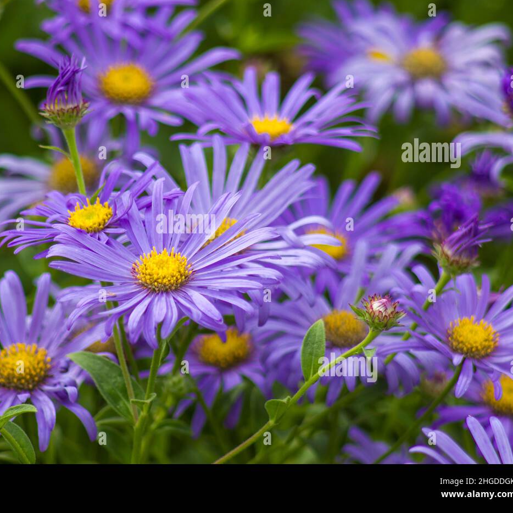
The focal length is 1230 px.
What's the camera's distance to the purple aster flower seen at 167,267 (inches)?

About 9.7 inches.

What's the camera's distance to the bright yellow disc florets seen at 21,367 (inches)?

About 10.1 inches.

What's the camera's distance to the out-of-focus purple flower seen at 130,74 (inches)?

About 12.8 inches.

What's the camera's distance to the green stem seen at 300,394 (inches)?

About 9.3 inches.

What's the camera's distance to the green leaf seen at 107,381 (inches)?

About 9.7 inches.

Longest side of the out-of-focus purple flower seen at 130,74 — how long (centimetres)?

About 5.6 centimetres.

